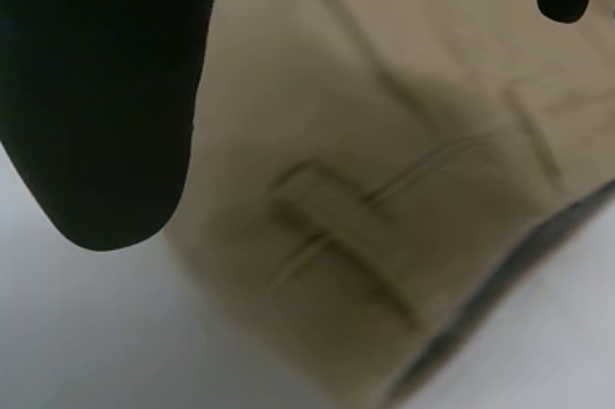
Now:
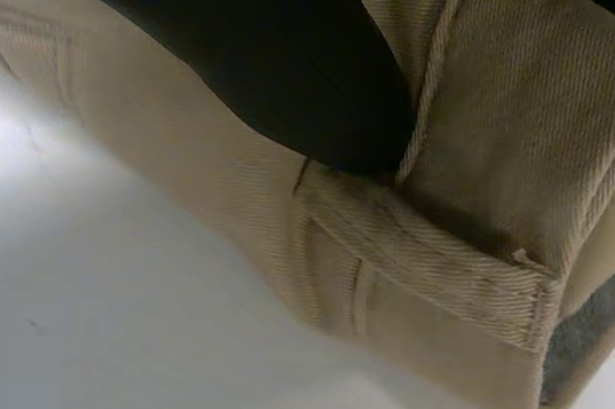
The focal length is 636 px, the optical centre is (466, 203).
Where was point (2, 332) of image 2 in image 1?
out of view
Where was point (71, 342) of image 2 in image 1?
out of view
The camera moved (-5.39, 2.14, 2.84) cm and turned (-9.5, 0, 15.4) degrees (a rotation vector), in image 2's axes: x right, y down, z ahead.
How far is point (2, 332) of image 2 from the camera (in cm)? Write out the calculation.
Match in image 1: out of view, so can't triangulate
Estimated depth ≈ 10.6 cm
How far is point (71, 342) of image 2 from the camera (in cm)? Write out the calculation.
Match in image 1: out of view, so can't triangulate
Estimated depth ≈ 11.0 cm
